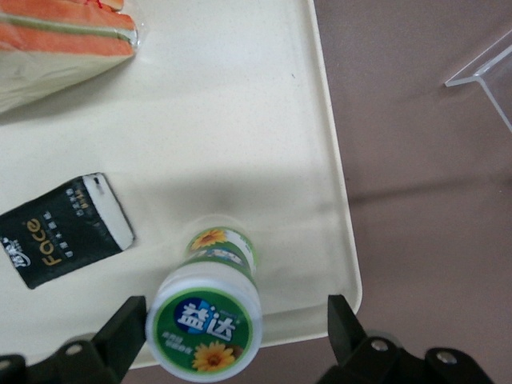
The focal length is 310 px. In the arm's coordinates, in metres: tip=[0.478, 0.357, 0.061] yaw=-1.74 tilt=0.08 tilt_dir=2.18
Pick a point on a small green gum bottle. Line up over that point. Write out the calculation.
Small green gum bottle: pixel (206, 320)
Where the gripper would land: (240, 298)
Error right in the picture: about -0.013 m
Error up in the picture: about 0.001 m
Picture right, in the arm's axes = (cos(yaw), sin(yaw)) = (cos(-1.74), sin(-1.74)) = (-0.168, -0.986)
Picture up, in the arm's axes = (-sin(yaw), cos(yaw)) = (0.986, -0.168)
Move = error right * picture right + error up * picture up = -0.013 * (-0.168, -0.986) + 0.001 * (0.986, -0.168) = (0.003, 0.013) m
New position = tip + move = (0.478, 0.357) + (0.003, 0.013) = (0.481, 0.370) m
Length of the move = sqrt(0.003^2 + 0.013^2) = 0.013 m
Lined up to begin with (within 0.02 m)? 0.013 < 0.02, so yes
